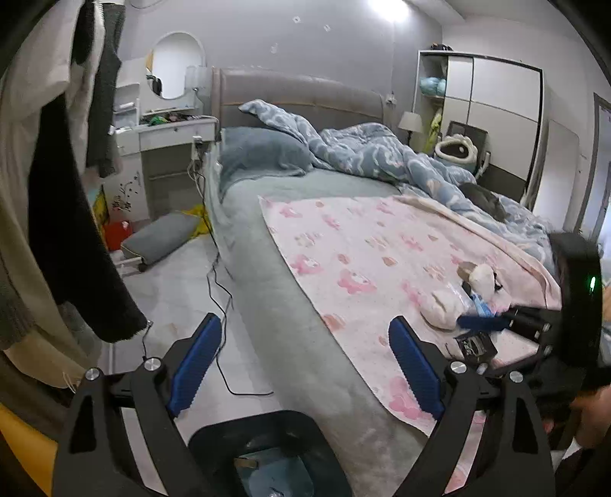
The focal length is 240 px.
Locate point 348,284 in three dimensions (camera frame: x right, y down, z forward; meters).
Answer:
(0.070, 0.049, 0.365)

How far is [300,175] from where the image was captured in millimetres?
900

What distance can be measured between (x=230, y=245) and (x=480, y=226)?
2.397 feet

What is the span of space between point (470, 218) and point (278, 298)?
1.794ft

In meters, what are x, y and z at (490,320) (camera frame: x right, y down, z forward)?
(0.183, 0.066, 0.170)

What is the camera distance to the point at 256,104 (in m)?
1.139

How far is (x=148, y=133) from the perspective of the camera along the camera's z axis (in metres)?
1.013

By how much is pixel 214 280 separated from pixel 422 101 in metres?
2.835

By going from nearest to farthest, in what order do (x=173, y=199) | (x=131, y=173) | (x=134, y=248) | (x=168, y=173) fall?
1. (x=134, y=248)
2. (x=131, y=173)
3. (x=168, y=173)
4. (x=173, y=199)

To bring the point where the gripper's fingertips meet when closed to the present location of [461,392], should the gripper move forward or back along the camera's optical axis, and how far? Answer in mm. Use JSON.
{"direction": "back", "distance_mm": 75}

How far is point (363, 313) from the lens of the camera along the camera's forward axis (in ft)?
1.028

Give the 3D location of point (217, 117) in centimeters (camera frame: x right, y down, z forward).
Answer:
(-56.0, -87.7, 126.8)

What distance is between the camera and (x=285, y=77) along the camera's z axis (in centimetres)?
136.9

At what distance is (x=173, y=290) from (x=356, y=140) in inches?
56.80

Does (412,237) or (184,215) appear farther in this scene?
(184,215)

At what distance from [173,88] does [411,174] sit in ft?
5.185

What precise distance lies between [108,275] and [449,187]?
3.036 feet

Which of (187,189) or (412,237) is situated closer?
(412,237)

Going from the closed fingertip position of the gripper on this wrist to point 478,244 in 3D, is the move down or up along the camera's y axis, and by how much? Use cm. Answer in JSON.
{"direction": "up", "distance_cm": 5.6}

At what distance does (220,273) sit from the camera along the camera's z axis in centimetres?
103.6

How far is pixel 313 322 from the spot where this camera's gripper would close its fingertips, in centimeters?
20.6

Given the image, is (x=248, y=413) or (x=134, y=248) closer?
(x=248, y=413)

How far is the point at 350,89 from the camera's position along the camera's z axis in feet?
5.320

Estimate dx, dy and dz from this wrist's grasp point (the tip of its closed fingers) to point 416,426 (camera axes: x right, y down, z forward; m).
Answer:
(0.114, 0.139, 0.037)

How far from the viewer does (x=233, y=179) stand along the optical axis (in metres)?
0.844

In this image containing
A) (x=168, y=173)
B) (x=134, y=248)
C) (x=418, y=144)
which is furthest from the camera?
(x=418, y=144)

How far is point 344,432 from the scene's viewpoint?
8.82 inches
